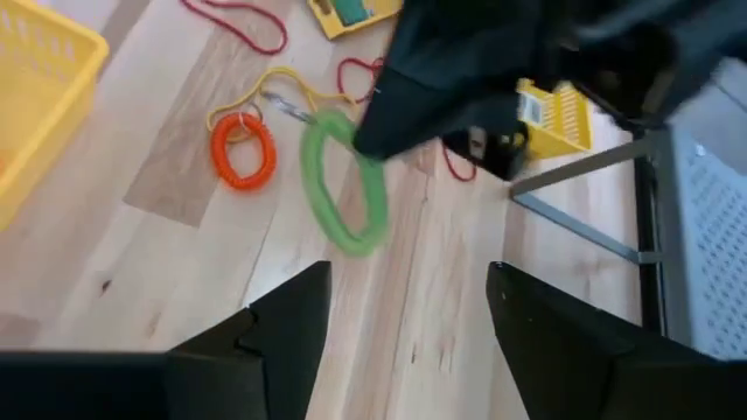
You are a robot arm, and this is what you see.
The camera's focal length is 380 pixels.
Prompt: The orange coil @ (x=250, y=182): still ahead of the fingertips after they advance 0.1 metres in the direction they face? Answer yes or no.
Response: yes

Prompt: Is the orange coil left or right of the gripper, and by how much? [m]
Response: 0.097 metres left

